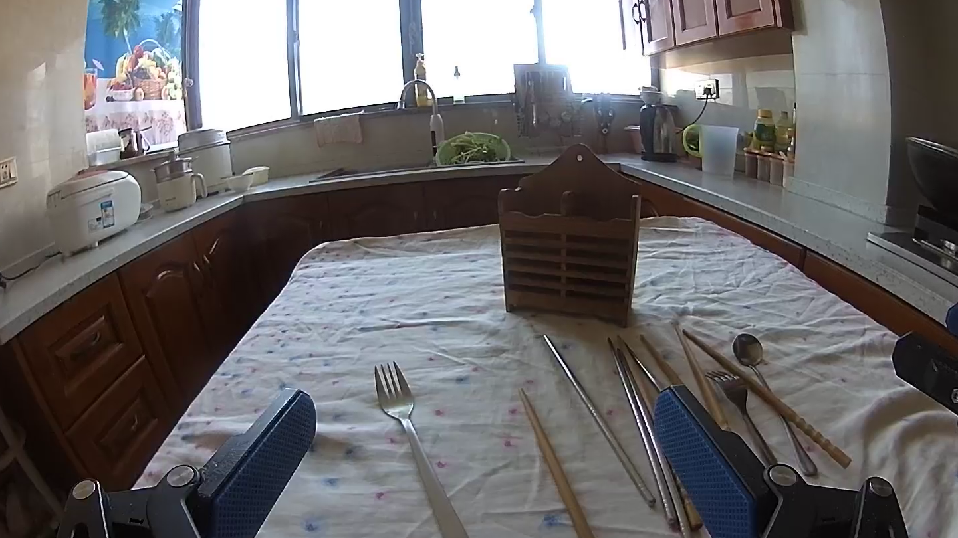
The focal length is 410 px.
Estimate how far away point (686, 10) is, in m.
1.15
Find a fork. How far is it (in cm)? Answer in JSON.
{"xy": [393, 391], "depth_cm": 33.3}
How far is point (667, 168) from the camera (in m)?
1.28
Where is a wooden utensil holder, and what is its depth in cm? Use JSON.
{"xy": [570, 220], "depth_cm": 40.8}
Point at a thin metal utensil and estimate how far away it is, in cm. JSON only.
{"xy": [607, 433], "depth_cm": 27.3}
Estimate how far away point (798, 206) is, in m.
0.71
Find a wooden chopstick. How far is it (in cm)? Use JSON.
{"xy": [751, 382], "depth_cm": 29.4}
